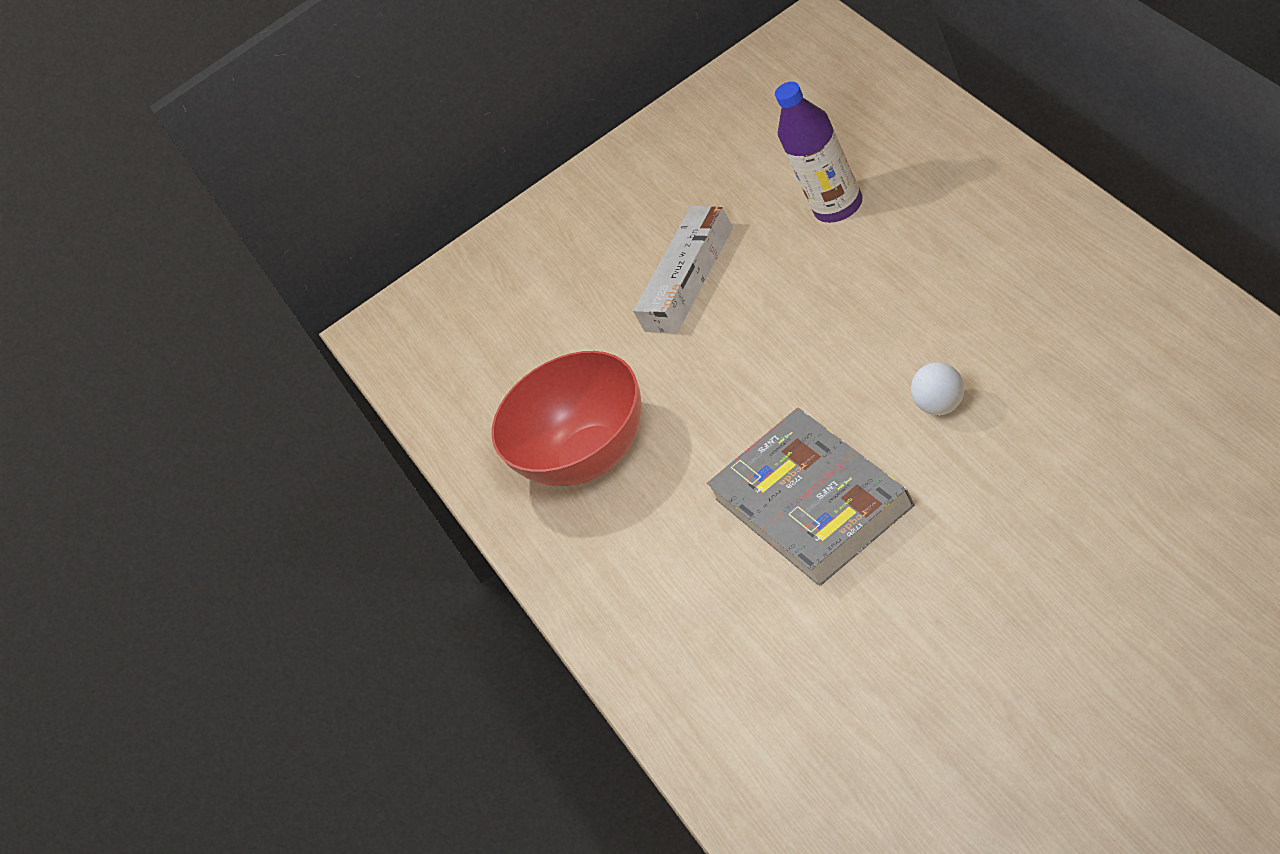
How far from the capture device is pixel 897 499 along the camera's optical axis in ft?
8.08

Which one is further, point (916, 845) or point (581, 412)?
point (581, 412)

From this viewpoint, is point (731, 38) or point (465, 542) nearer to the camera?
point (731, 38)

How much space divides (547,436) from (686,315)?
0.23 m

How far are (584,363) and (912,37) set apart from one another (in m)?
1.48

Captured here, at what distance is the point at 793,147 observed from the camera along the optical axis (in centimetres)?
274.7

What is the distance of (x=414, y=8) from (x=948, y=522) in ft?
3.34

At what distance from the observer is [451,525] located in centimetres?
344.1

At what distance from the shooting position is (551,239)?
3.01 m

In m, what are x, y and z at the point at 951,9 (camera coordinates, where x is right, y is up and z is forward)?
(0.421, 0.565, 3.211)

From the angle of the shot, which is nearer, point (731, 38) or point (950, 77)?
point (731, 38)

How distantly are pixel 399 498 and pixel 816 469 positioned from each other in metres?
1.32

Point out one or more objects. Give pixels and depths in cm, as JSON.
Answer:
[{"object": "ball", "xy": [937, 388], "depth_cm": 251.0}, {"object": "book", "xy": [810, 495], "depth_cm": 250.6}]

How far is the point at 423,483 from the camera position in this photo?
3377 mm

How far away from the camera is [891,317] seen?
105.52 inches

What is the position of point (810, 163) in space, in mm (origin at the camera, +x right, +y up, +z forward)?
(198, 306, 2759)

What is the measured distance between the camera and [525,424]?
2743 mm

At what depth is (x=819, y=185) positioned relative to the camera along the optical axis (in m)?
2.78
